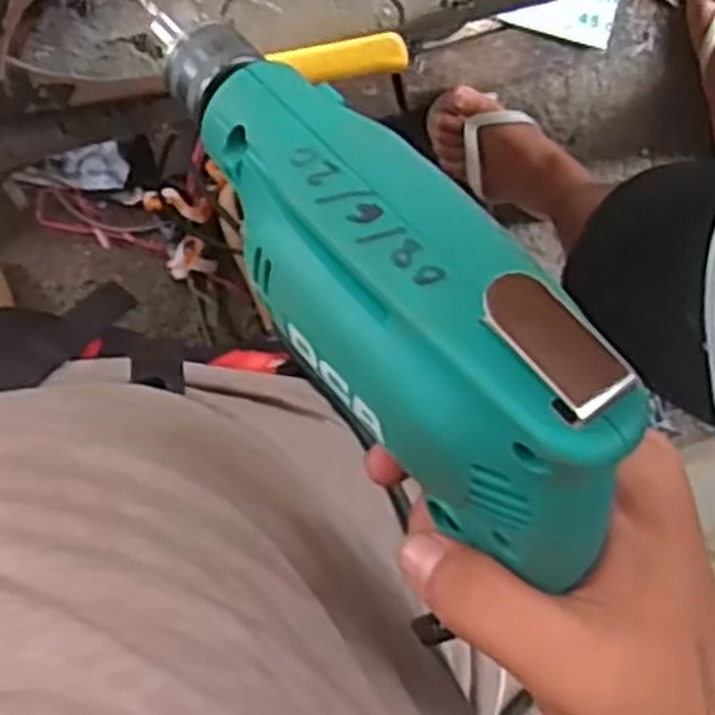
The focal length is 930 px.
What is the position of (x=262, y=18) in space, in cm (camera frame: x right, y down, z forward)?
(-4.5, -16.2, 43.2)

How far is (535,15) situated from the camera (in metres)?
1.198

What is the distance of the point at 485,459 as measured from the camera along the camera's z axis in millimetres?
222

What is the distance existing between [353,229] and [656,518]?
4.85 inches

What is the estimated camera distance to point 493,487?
22.7 cm

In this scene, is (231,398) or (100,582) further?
(231,398)

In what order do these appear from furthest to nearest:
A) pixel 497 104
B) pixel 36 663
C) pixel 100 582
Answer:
1. pixel 497 104
2. pixel 100 582
3. pixel 36 663

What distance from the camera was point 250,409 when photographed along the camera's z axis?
1.477 feet

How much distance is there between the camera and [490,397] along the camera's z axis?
0.693 ft

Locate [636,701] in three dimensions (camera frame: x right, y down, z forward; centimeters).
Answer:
(7.2, 8.9, 25.5)

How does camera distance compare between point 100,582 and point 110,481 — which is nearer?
point 100,582

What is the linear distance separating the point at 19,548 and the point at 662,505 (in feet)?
0.587

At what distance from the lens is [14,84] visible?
1.314 ft

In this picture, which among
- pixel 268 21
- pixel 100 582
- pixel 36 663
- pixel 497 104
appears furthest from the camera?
pixel 497 104

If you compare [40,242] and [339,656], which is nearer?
[339,656]

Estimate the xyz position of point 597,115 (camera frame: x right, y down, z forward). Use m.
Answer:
(0.337, -0.341, 1.311)

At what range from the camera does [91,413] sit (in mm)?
325

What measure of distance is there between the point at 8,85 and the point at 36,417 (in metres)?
0.170

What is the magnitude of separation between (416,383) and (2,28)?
0.928 ft

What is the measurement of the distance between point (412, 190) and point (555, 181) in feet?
3.255

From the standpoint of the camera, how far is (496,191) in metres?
1.233

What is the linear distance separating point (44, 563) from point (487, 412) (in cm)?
12.3

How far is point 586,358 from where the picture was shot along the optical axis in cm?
20.1
